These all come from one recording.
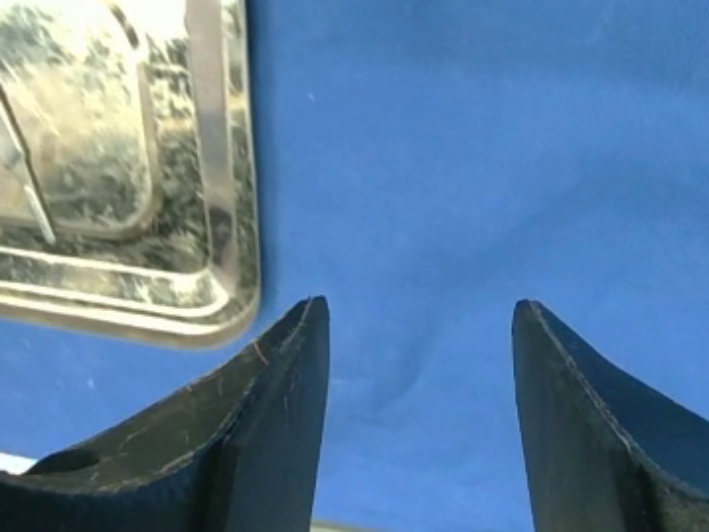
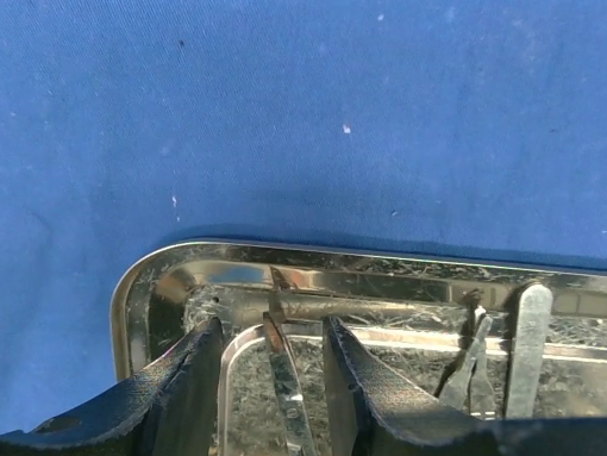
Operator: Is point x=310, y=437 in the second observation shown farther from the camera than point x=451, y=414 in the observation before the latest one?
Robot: No.
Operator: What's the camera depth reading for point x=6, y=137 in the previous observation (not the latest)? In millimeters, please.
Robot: 257 mm.
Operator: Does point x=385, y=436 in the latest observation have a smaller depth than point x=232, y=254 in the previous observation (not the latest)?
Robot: Yes.
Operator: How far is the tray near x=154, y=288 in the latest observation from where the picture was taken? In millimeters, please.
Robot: 162 mm.
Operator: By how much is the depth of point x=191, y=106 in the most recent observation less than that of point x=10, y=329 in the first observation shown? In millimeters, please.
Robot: 173 mm.
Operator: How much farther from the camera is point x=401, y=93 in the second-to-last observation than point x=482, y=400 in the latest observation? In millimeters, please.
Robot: 39 mm.
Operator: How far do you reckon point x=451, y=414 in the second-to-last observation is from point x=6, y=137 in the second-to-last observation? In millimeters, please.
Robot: 177 mm.
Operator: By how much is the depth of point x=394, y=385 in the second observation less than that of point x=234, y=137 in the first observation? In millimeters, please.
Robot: 144 mm.
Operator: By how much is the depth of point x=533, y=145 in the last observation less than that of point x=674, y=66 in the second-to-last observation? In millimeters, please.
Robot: 49 mm.
